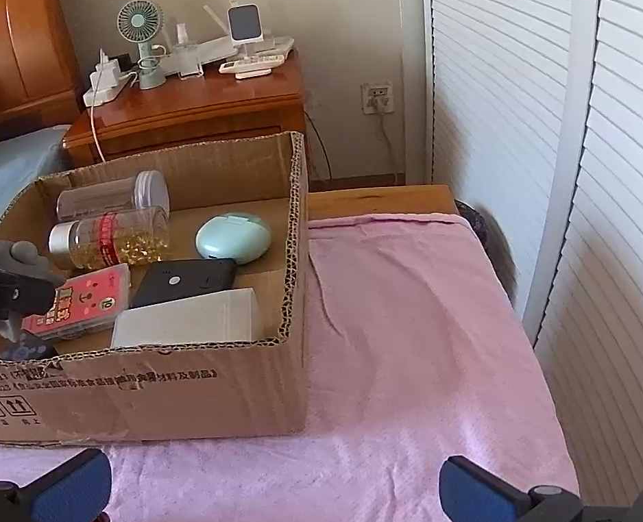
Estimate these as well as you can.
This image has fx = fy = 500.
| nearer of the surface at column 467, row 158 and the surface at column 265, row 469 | surface at column 265, row 469 |
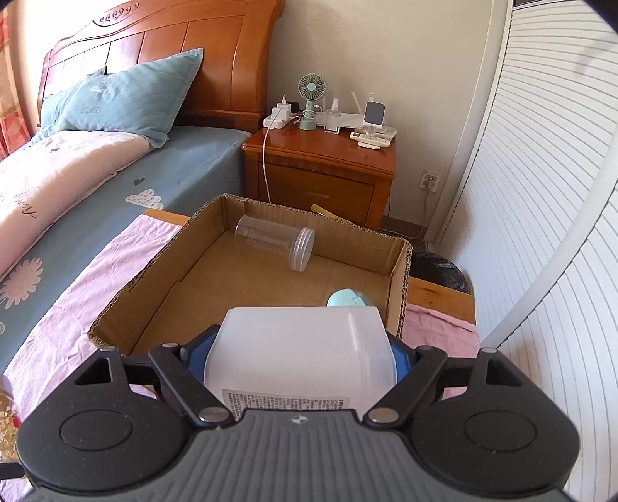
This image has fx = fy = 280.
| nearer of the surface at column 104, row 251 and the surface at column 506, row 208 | surface at column 104, row 251 |
